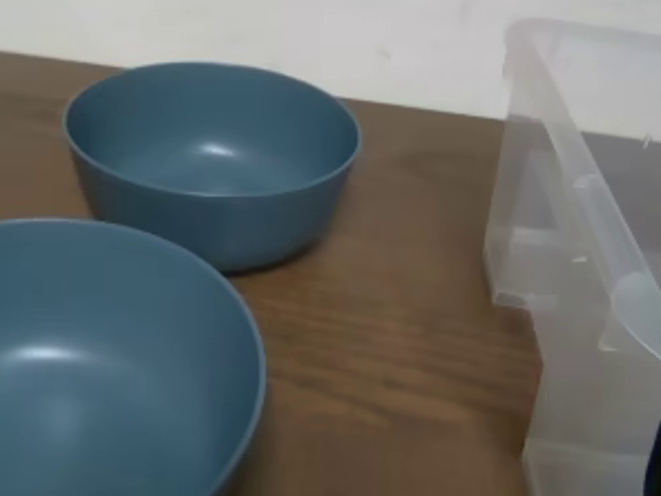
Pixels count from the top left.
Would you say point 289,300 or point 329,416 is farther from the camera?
point 289,300
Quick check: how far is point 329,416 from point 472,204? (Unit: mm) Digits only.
218
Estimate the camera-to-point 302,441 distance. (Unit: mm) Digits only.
311
